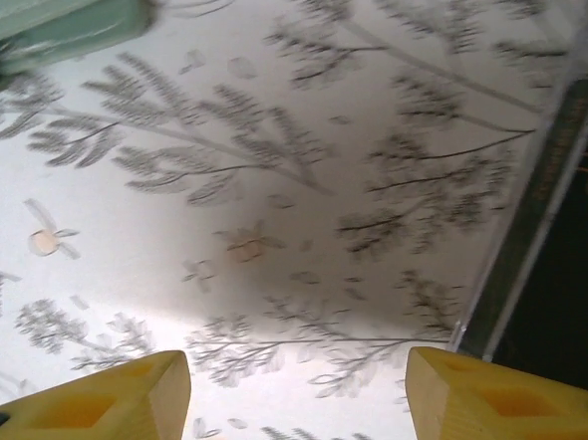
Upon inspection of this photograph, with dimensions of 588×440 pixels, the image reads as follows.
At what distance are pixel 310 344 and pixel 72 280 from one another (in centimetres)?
7.7

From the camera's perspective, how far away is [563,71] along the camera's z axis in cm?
9.5

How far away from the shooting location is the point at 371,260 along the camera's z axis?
11.0cm

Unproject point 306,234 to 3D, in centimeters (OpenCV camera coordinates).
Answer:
(0.4, 0.4, 11.0)

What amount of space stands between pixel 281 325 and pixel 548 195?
3.21 inches

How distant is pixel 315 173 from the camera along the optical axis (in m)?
0.107

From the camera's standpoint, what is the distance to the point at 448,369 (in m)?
0.077

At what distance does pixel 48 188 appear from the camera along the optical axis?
0.116 metres

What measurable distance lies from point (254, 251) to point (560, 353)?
0.091 meters

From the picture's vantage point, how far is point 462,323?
0.110 m

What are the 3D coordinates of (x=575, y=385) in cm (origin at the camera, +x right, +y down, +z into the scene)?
(8.1, 4.8, 11.0)

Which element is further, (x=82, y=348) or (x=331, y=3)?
(x=82, y=348)

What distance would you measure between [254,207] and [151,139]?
0.035 meters

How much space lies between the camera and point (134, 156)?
0.111m

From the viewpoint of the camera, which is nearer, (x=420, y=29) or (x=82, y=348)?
(x=420, y=29)

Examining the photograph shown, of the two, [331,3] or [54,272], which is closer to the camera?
[331,3]

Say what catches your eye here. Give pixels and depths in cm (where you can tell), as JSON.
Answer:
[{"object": "card holder", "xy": [52, 15], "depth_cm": 9.6}, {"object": "clear rack", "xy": [530, 214]}, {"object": "black card", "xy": [574, 279], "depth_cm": 10.4}]

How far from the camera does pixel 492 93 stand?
0.098 meters
